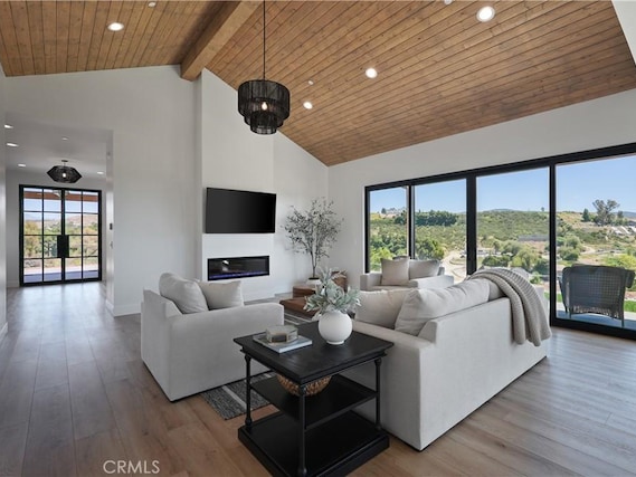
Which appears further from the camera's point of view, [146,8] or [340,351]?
[146,8]

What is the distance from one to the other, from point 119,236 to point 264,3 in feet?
12.9

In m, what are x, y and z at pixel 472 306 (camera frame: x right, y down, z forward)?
(1.14, 0.50, 2.53)

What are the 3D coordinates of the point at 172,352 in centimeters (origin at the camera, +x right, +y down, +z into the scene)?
(-109, 86, 259)

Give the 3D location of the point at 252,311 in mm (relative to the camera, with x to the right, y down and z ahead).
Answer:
(-572, 632, 2985)

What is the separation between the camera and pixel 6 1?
3.20 meters

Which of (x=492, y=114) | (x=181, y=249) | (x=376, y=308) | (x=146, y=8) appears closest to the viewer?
(x=376, y=308)

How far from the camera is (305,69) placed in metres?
5.34

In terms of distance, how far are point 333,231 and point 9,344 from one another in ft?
18.9

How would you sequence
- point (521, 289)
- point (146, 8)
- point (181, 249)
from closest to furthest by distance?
1. point (521, 289)
2. point (146, 8)
3. point (181, 249)

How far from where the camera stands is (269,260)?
22.2 feet

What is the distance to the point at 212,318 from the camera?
109 inches

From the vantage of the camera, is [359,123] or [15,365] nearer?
[15,365]

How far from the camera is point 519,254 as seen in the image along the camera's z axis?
513cm

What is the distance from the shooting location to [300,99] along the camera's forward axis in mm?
6058

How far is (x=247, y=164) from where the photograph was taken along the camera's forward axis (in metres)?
6.42

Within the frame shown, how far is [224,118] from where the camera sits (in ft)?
20.0

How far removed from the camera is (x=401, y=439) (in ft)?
6.80

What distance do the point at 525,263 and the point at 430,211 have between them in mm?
1848

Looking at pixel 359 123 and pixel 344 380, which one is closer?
pixel 344 380

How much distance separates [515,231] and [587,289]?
1.18m

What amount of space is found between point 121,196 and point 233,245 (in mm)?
1923

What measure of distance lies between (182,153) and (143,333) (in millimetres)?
3670
